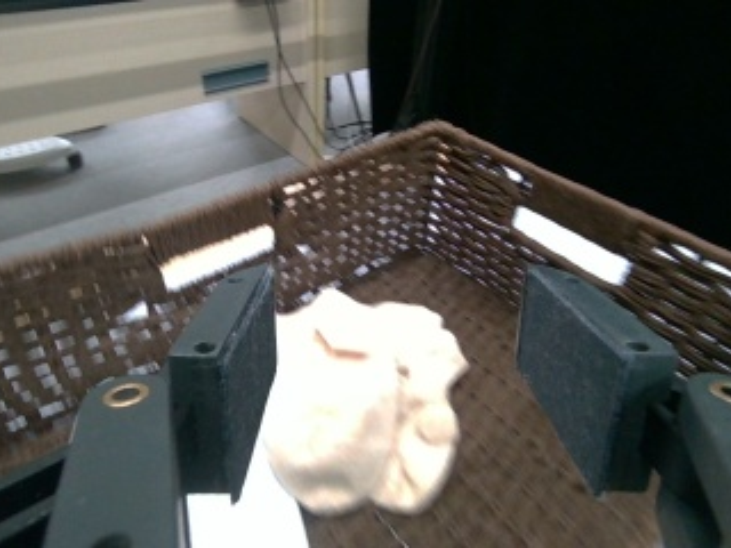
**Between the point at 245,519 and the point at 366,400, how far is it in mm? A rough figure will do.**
85 millimetres

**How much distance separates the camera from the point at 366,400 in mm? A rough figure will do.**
274 millimetres

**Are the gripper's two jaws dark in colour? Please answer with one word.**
Yes

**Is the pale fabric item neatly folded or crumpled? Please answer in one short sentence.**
The pale fabric item is crumpled.

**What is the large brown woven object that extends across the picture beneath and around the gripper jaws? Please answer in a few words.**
A woven basket

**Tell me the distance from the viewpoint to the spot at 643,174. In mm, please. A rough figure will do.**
1254 millimetres

